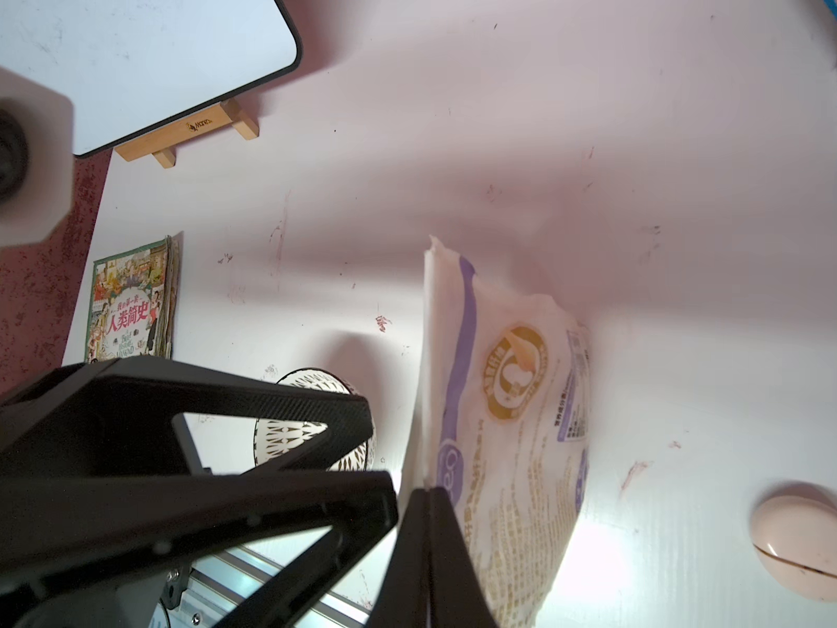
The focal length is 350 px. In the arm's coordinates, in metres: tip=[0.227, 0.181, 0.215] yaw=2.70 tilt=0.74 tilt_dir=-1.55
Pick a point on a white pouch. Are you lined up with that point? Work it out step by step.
White pouch: pixel (505, 378)
Going straight down, the gripper lands at: (525, 422)
Gap right in the image: about 0.015 m (measured in the arm's xy plane; from this camera angle, the point appears left of the landing spot)
Gap up in the image: about 0.033 m
Image right, in the arm's axes = (cos(yaw), sin(yaw)) = (cos(2.70), sin(2.70)) = (-0.904, 0.427)
Image up, in the arm's axes = (-sin(yaw), cos(yaw)) = (-0.427, -0.904)
Move = gap right * image right + gap up * image up = 0.015 * (-0.904, 0.427) + 0.033 * (-0.427, -0.904) = (-0.028, -0.023) m
Target = tip + move = (0.227, 0.181) + (-0.028, -0.023) = (0.199, 0.158) m
Distance to move = sqrt((-0.028)^2 + (-0.023)^2) = 0.036 m
Lined up (within 0.02 m)? 0.036 >= 0.02, so no
